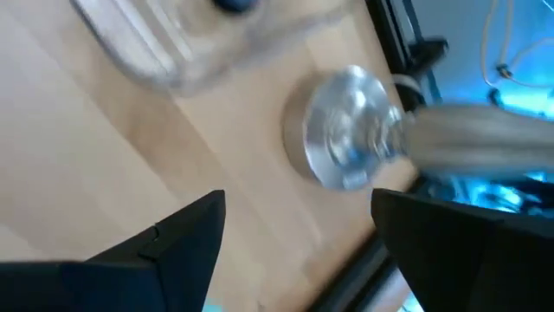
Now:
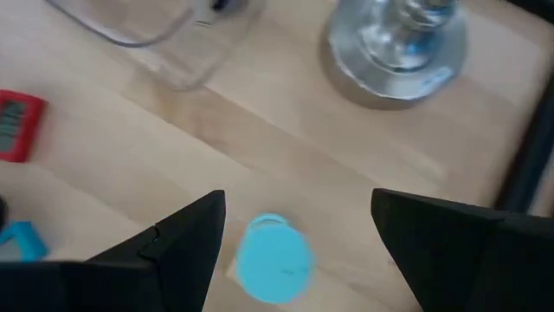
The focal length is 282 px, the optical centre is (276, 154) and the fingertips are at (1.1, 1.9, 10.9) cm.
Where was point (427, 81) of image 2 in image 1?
[350, 180]
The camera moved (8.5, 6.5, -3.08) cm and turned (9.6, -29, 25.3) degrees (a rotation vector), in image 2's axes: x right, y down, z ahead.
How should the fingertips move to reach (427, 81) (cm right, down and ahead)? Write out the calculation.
Match in image 1: (350, 180)
Lens distortion: small
Corrected for the turn = (350, 180) rotated by (-9.6, 29, -25.3) degrees = (564, 159)
Disparity in x = 564 − 427 = 137 px
Pixels from centre = 564 − 276 = 288 px
Depth = (focal length × move right − pixels from centre × move ahead) / disparity = (282 × 8.5 − 288 × (-3.08)) / 137 = (2397 − (-887.04)) / 137 = 3284.04 / 137 = 24.0 cm
Right of the camera ≈ 13.0 cm
Down from the camera ≈ -6.3 cm
Offset = (right, down, depth) − fingertips = (13.0, -6.3, 24.0) − (1.1, 1.9, 10.9) = (11.9, -8.2, 13.1) cm
If I closed now, would that point be between the fingertips? no
